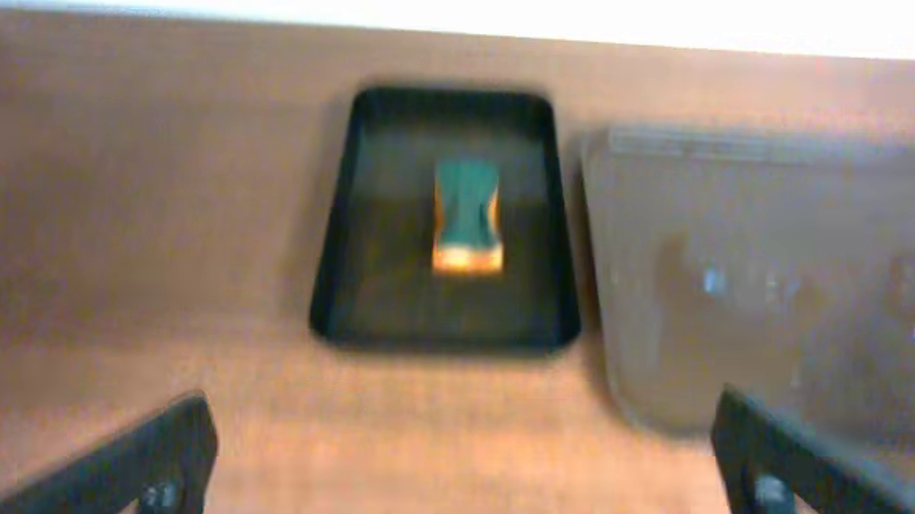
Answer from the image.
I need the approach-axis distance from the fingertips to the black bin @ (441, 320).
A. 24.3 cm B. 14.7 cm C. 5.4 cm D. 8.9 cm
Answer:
A. 24.3 cm
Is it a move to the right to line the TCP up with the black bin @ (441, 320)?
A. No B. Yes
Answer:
A. No
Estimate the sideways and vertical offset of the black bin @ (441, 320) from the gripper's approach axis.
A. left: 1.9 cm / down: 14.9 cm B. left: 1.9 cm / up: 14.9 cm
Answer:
A. left: 1.9 cm / down: 14.9 cm
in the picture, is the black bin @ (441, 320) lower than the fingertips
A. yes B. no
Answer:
B. no
